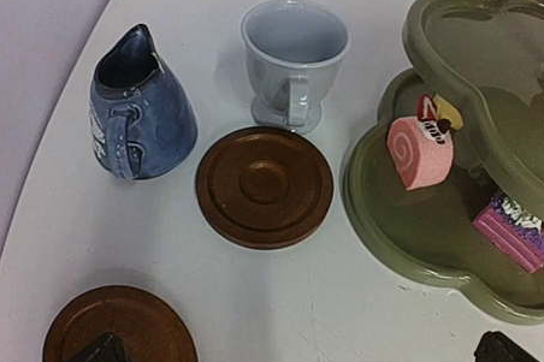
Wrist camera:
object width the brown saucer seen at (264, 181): 108 millimeters.
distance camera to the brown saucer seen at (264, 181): 328 millimeters.
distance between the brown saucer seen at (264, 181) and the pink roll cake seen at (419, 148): 126 millimeters.
